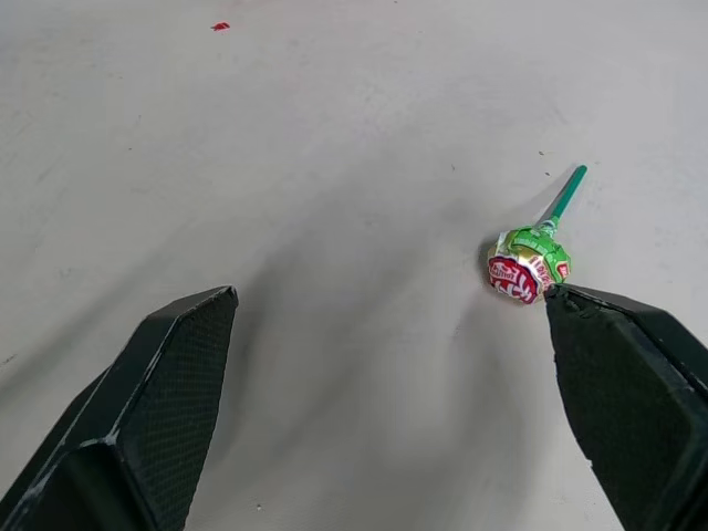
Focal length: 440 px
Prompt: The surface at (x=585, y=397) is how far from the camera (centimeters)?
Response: Around 8.1 centimetres.

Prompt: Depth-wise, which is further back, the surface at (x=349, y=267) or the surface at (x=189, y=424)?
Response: The surface at (x=349, y=267).

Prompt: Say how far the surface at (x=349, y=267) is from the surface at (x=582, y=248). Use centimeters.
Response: Around 8.4 centimetres.

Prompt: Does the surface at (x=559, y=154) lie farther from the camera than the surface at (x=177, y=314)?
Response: Yes.

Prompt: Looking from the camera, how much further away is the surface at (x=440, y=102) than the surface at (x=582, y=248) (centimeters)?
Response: Around 3.3 centimetres.

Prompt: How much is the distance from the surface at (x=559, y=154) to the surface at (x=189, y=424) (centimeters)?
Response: Around 17.0 centimetres.

